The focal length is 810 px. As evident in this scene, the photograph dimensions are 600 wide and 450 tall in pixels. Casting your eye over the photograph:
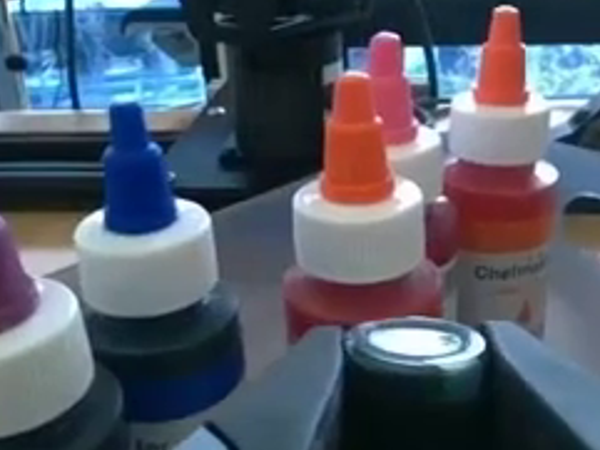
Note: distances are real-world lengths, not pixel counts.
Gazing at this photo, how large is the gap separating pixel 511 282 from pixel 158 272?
106 millimetres

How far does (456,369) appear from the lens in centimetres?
8.9

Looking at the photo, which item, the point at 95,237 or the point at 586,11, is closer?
the point at 95,237

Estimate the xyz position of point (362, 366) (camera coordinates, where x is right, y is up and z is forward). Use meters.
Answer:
(0.007, -0.016, 0.091)

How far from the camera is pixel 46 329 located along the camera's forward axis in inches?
5.08

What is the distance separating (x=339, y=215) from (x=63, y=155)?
14.19 inches

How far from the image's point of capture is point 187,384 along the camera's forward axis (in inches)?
5.80

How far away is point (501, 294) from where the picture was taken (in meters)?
0.22

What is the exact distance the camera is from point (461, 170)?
21.2cm

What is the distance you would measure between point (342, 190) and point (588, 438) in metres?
0.10

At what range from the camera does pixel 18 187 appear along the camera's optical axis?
17.51 inches

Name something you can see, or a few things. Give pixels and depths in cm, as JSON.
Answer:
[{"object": "small bottle", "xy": [414, 448], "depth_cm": 9.0}]

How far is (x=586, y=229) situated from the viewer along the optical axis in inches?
15.37

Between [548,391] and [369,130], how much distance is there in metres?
0.09

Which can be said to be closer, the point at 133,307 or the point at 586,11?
the point at 133,307

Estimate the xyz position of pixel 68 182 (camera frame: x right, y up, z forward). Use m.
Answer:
(-0.125, 0.023, 0.439)

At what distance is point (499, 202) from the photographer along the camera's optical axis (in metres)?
0.21
